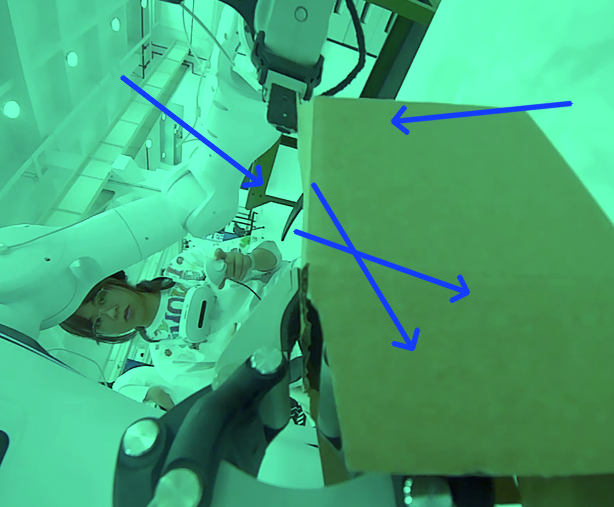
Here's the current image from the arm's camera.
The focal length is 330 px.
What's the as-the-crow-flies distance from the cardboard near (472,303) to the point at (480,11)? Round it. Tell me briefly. Close to 41 centimeters.
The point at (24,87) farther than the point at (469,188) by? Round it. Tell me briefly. Approximately 409 centimeters.
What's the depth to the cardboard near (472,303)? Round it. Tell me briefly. I'd estimate 7 centimeters.
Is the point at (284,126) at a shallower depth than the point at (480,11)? yes
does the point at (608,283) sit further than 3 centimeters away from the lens yes
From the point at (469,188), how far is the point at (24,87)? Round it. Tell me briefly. My estimate is 594 centimeters.
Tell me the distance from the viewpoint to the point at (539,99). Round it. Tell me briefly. 25 centimeters.
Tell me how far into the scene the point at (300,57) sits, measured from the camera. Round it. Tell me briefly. It's 22 centimeters away.
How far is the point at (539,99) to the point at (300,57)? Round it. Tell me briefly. approx 19 centimeters
